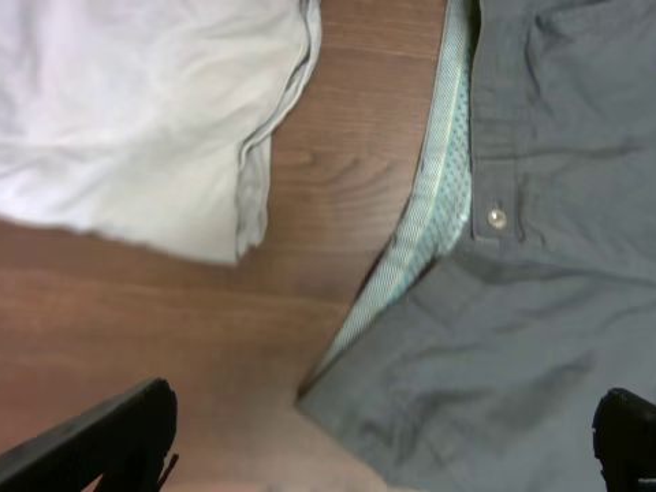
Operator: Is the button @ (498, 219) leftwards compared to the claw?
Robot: Nope
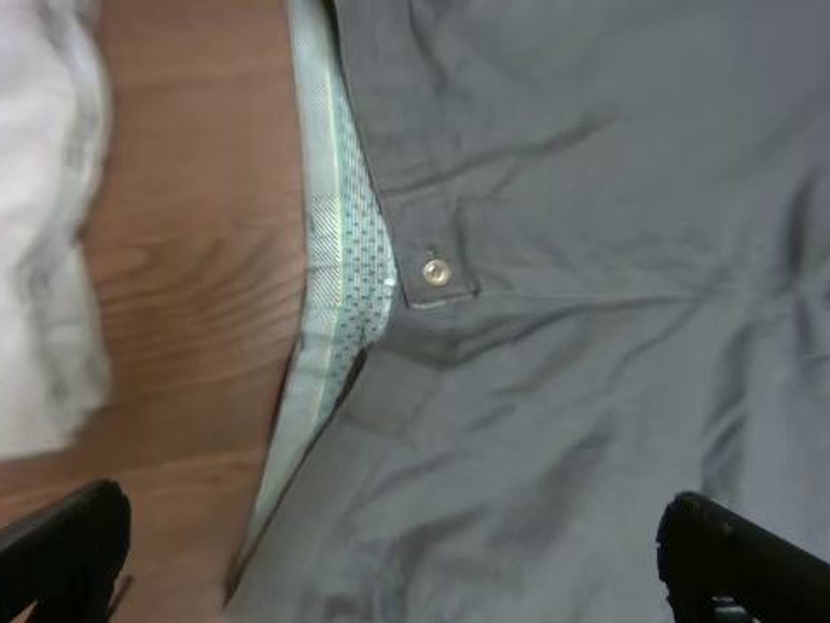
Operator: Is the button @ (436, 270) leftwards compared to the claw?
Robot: Nope
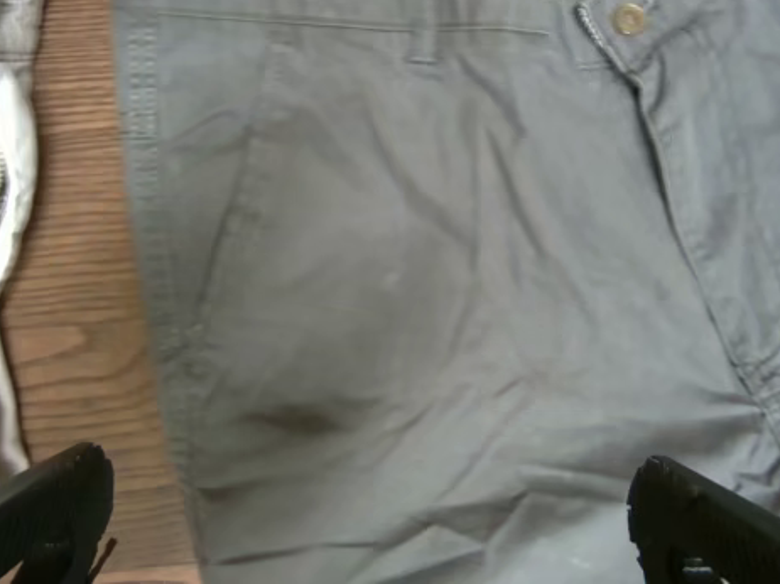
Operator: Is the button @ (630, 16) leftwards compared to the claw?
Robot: Nope
